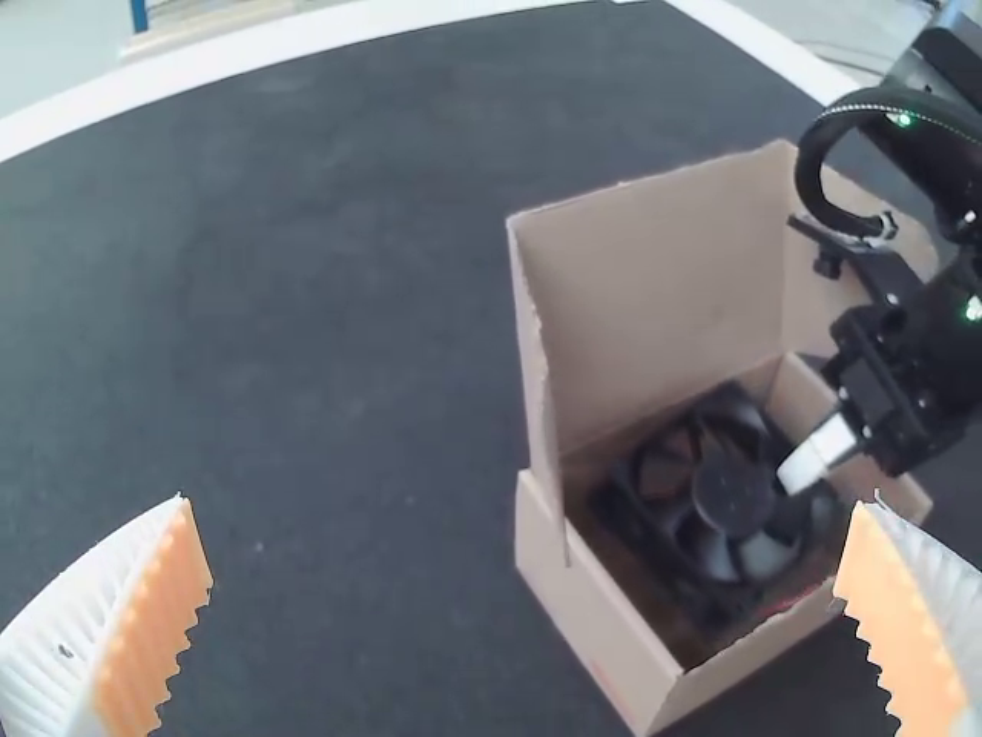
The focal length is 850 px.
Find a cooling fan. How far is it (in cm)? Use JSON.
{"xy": [697, 502], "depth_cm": 37.7}
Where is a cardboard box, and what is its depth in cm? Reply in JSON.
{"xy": [663, 287], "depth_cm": 38.8}
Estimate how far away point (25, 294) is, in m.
0.591
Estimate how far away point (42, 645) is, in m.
0.087
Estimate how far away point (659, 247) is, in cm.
37.5
